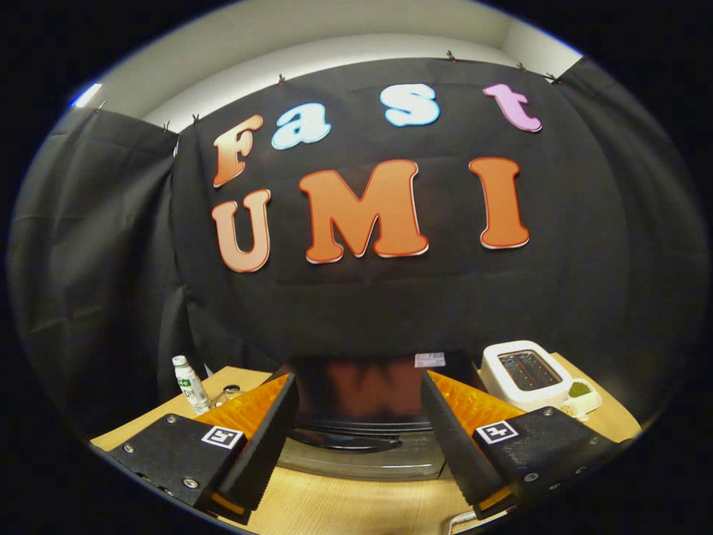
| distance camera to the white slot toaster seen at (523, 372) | 27 cm |
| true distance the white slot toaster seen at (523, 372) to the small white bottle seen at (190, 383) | 61 cm |
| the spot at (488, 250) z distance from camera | 56 cm |
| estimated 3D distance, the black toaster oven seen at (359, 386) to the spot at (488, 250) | 49 cm |
